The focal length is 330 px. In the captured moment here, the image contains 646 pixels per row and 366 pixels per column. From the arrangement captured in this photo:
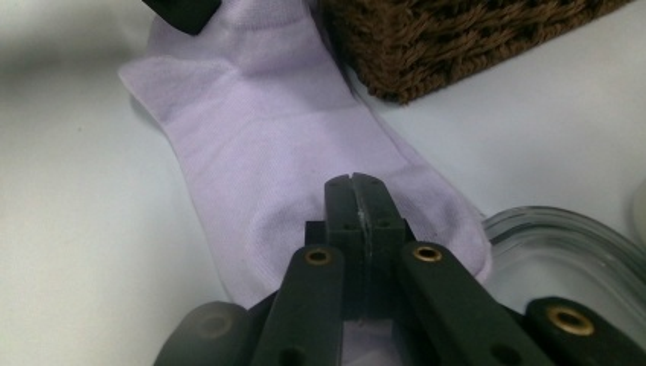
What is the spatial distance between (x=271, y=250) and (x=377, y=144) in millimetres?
52

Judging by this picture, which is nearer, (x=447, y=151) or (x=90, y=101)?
(x=447, y=151)

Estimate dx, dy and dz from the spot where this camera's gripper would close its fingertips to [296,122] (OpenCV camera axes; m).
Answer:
(-0.019, -0.031, 0.012)

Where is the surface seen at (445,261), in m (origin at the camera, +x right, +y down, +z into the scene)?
(0.024, 0.015, 0.064)

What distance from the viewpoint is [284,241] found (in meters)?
0.10

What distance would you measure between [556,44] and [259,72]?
0.453 feet

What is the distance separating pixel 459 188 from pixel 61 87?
206 mm

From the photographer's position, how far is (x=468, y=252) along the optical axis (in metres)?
0.09

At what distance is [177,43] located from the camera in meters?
0.15

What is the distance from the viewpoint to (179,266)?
0.12 meters

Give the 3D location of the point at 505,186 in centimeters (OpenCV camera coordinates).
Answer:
(6.6, 0.1, 11.8)

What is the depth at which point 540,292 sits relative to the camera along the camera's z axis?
0.10 meters

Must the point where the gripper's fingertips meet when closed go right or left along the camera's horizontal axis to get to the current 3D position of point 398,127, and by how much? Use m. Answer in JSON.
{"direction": "right", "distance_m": 0.023}

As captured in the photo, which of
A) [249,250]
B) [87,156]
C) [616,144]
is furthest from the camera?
[87,156]

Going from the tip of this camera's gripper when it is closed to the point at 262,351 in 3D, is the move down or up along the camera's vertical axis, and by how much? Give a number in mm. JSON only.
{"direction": "down", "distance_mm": 16}

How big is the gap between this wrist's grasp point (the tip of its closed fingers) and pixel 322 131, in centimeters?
2.9

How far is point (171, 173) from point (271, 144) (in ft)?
0.16

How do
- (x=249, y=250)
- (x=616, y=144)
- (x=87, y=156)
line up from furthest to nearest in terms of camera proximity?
(x=87, y=156)
(x=616, y=144)
(x=249, y=250)

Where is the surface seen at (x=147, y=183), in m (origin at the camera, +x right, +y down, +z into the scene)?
(-0.072, 0.000, 0.136)

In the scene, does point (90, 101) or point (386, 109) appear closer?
point (386, 109)

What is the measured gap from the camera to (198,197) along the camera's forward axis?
11.8 cm

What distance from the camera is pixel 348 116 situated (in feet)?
0.41

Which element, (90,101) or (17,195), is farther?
(90,101)

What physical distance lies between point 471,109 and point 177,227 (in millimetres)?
128

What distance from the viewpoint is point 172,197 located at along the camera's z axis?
13.1 cm

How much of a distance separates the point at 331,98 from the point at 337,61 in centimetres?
2.9

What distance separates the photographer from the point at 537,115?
0.13m
